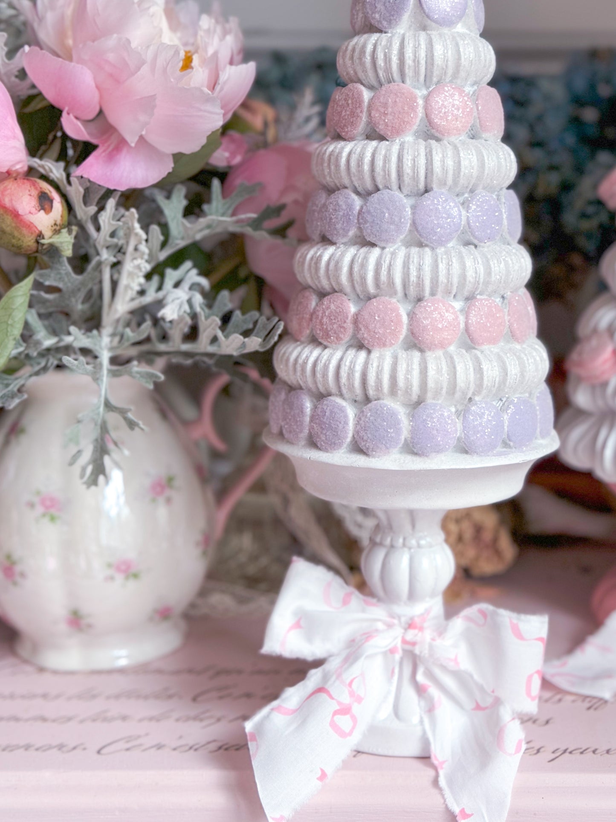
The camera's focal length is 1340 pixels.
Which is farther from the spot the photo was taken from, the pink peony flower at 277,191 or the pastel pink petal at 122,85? The pink peony flower.
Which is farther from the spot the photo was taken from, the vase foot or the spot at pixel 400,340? The vase foot.
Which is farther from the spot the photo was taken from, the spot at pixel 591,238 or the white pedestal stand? The spot at pixel 591,238.
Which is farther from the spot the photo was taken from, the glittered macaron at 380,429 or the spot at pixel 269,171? The spot at pixel 269,171.
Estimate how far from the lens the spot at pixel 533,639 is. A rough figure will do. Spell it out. Seventy centimetres.
